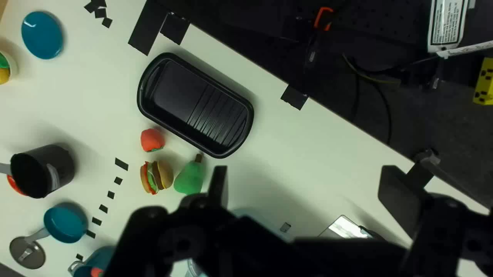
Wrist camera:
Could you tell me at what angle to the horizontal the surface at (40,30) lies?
2 deg
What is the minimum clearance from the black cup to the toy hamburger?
20.5 cm
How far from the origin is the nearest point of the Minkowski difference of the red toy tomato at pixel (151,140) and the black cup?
21.8 cm
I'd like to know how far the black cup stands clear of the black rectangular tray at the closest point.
24.6 cm
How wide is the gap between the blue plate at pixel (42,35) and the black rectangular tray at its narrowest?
20.2 cm
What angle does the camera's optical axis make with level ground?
70 deg
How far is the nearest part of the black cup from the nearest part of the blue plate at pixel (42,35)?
20.4 cm
